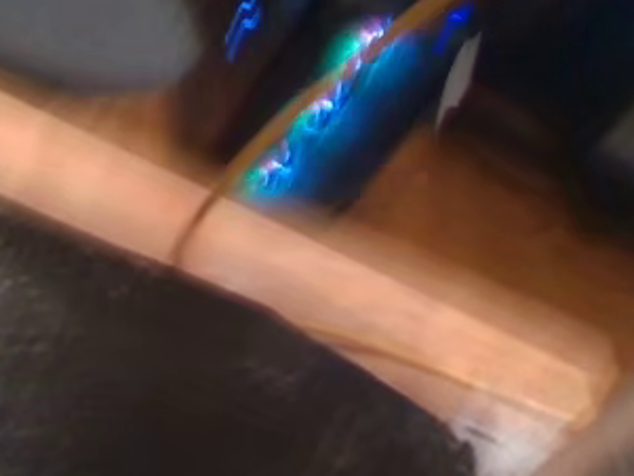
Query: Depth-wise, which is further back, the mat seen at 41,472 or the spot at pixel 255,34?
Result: the spot at pixel 255,34
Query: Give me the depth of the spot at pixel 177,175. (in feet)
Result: approx. 2.7 ft
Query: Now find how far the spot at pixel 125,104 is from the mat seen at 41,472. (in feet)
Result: approx. 5.4 ft
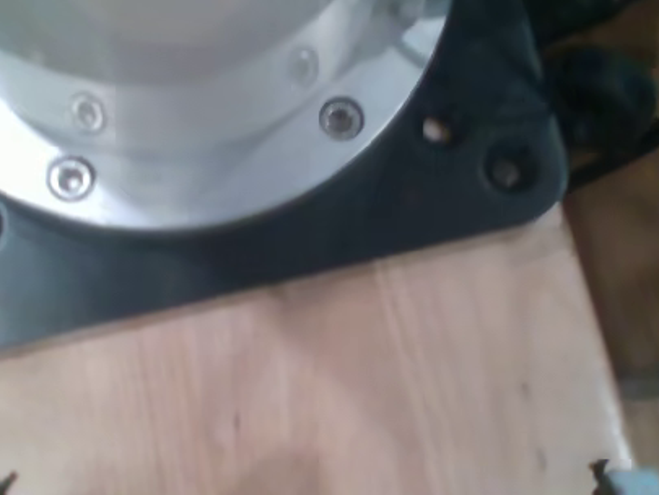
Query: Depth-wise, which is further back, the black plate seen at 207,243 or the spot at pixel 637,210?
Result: the spot at pixel 637,210
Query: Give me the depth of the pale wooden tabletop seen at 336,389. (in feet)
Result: approx. 0.7 ft
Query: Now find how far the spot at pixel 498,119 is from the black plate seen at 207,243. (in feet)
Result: approx. 0.2 ft
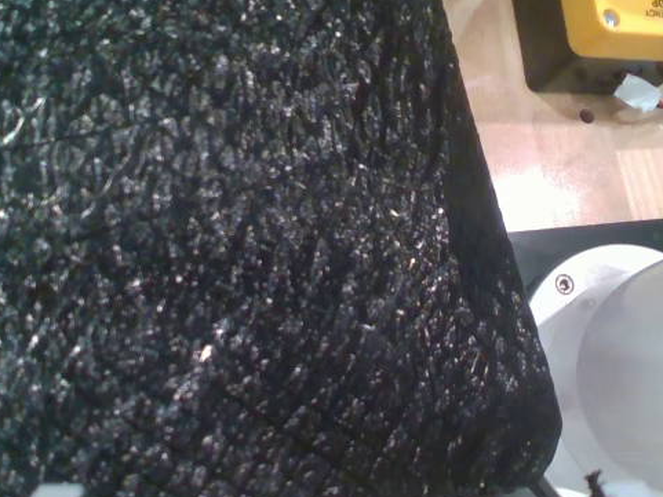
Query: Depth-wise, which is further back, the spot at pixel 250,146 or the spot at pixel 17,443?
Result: the spot at pixel 250,146
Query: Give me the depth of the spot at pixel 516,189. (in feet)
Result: approx. 1.2 ft
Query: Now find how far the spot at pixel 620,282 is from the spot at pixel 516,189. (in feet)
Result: approx. 0.2 ft
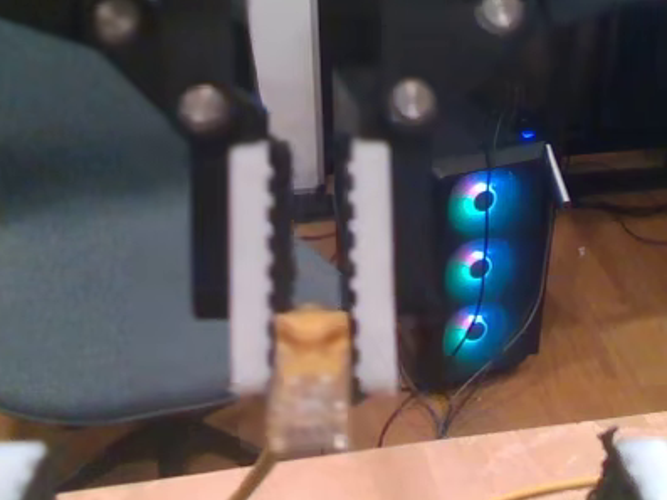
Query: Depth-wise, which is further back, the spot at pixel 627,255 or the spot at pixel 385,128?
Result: the spot at pixel 627,255
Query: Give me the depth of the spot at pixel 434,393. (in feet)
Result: approx. 6.5 ft
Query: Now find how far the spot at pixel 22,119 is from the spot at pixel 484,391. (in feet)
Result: approx. 3.3 ft
